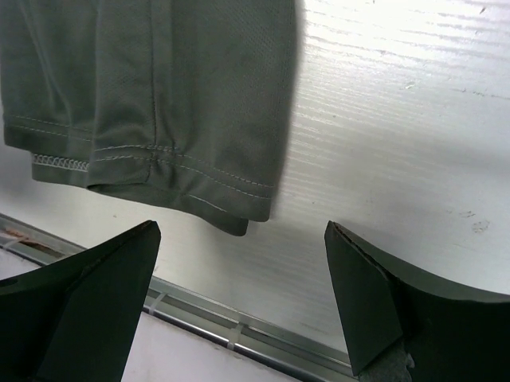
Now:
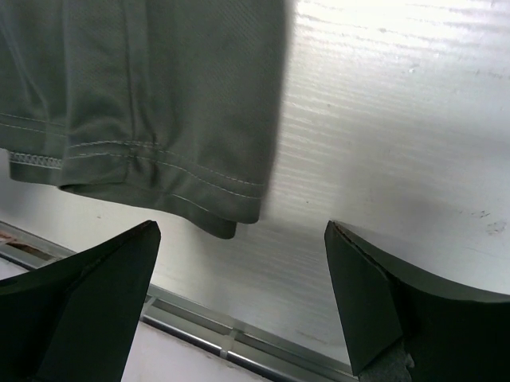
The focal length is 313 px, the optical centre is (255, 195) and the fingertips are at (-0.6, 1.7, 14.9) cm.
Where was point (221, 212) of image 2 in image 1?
[235, 211]
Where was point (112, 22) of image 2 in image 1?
[140, 39]
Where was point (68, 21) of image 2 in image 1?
[100, 37]
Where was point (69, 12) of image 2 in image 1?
[101, 28]
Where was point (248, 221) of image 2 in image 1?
[259, 220]
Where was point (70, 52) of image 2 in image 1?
[101, 64]
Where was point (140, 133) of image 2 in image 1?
[161, 138]
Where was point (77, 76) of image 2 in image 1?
[107, 86]
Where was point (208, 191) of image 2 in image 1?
[223, 192]
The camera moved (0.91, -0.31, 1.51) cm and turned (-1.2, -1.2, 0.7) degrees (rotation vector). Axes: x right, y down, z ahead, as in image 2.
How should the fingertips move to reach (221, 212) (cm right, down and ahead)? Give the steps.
Same point in image 1: (235, 211)
Lens distortion: small
With the camera's turn undone = (235, 211) rotated by (1.2, 1.2, -0.7) degrees = (242, 205)
Parallax in x = 242 - 221 = 21 px
Pixels from centre = 242 - 255 = -13 px
Depth = (focal length * move right - pixels from centre * move ahead) / parallax = (313 * 0.91 - (-13) * 1.51) / 21 = (284.83 - (-19.63)) / 21 = 304.46 / 21 = 14.5 cm
Right of the camera = (x - centre x) * depth / focal length = (221 - 255) * 14.5 / 313 = -1.6 cm
Down from the camera = (y - centre y) * depth / focal length = (212 - 195) * 14.5 / 313 = 0.8 cm
Offset = (right, down, depth) - fingertips = (-1.6, 0.8, 14.5) - (-0.6, 1.7, 14.9) = (-1.0, -0.9, -0.4) cm
Would closing now pinch that exact spot? yes
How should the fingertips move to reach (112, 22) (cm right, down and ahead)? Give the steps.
Same point in image 1: (140, 39)
Lens distortion: small
With the camera's turn undone = (140, 39) rotated by (1.2, 1.2, -0.7) degrees = (144, 33)
Parallax in x = 144 - 112 = 32 px
Pixels from centre = 144 - 255 = -111 px
Depth = (focal length * move right - pixels from centre * move ahead) / parallax = (313 * 0.91 - (-111) * 1.51) / 32 = (284.83 - (-167.61)) / 32 = 452.44 / 32 = 14.1 cm
Right of the camera ~ -6.6 cm
Down from the camera ~ -7.9 cm
Offset = (right, down, depth) - fingertips = (-6.6, -7.9, 14.1) - (-0.6, 1.7, 14.9) = (-6.0, -9.6, -0.8) cm
Would closing now pinch that exact spot? no
